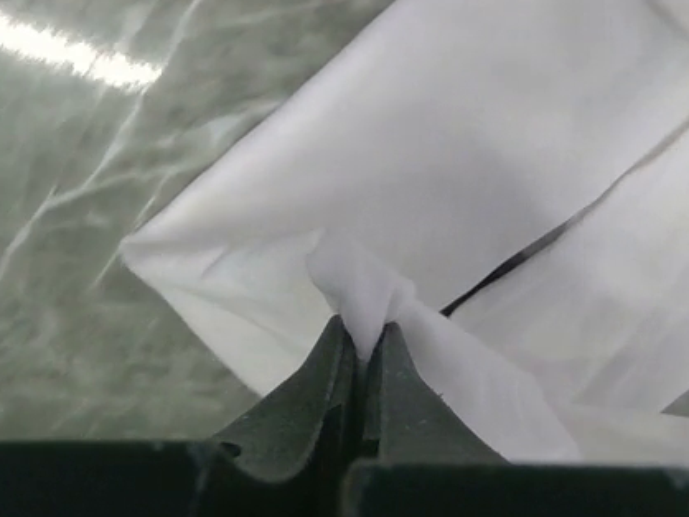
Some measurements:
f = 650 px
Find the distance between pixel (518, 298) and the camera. 26.3 cm
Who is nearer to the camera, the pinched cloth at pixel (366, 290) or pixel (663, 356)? the pinched cloth at pixel (366, 290)
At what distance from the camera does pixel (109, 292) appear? 25.5 cm
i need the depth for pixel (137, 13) 20.4 cm
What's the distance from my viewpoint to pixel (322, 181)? 23.2 cm
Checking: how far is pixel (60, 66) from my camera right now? 21.1 cm
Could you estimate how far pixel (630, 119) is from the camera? 22.8 cm
